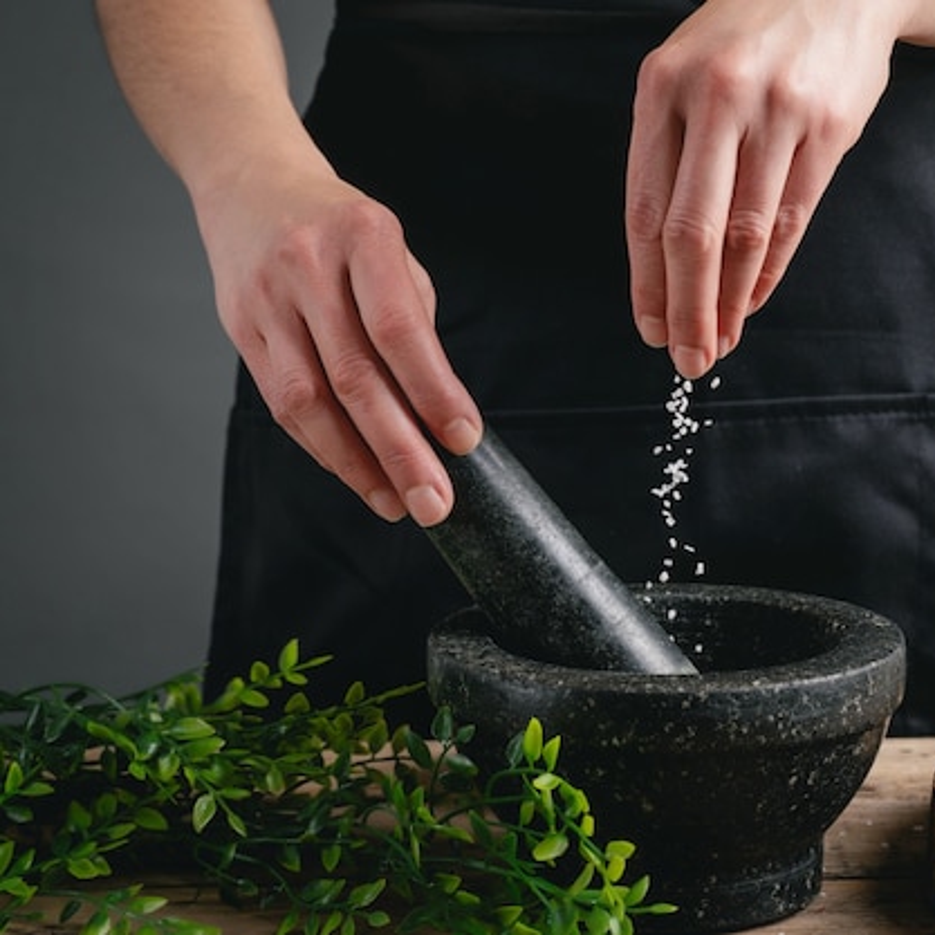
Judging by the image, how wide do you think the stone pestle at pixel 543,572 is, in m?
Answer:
approx. 0.046 m
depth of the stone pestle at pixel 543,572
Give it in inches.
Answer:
approx. 41.1 in
